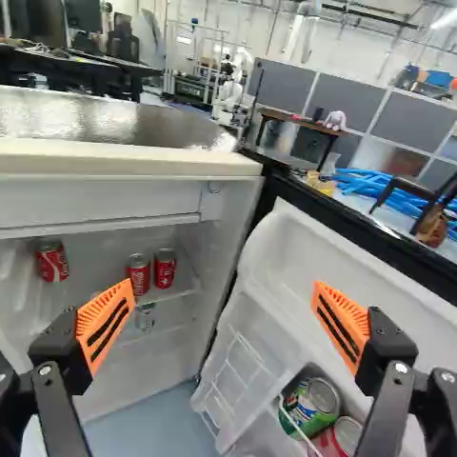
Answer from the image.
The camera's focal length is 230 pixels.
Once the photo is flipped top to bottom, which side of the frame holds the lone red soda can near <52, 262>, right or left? left
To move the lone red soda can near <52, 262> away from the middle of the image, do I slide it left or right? left
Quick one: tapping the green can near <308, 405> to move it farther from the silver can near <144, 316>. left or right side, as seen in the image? left
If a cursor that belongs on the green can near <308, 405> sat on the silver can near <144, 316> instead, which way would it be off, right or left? left
